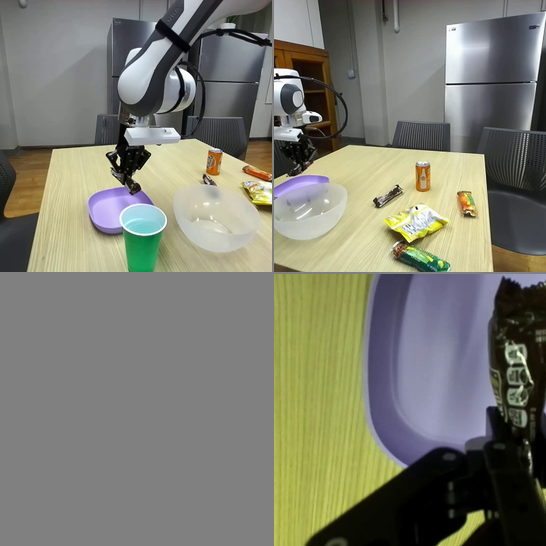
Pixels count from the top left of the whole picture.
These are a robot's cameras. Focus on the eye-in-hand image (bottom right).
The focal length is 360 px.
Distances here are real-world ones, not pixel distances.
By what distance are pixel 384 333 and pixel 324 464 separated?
0.409 ft

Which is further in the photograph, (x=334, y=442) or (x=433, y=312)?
(x=334, y=442)

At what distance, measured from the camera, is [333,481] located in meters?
0.305

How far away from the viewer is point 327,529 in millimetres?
92

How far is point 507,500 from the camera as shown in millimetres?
88

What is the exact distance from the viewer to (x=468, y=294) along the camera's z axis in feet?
0.753

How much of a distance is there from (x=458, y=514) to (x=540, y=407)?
0.167ft

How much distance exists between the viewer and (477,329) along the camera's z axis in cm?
24.1

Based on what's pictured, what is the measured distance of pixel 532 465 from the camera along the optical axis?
0.140 meters

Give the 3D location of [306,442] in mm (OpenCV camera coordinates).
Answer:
(-78, 24, 286)

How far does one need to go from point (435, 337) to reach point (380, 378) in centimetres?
4.7

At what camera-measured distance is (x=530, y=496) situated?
0.089 metres

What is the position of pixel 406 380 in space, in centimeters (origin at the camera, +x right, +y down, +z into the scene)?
(-0.2, -2.1, 26.0)

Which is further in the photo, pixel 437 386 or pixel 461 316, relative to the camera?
pixel 437 386

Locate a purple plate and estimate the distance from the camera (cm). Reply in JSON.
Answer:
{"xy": [437, 343], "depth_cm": 24.6}

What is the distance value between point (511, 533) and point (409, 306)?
0.185 m

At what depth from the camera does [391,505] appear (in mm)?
99

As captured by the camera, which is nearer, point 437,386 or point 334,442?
point 437,386
